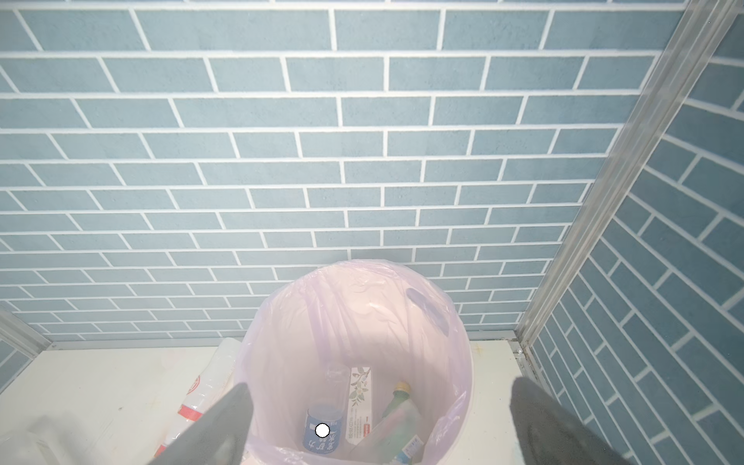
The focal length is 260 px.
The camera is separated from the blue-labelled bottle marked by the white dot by 42.6 cm.
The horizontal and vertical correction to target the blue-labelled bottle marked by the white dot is 8.9 cm left and 36.0 cm down.
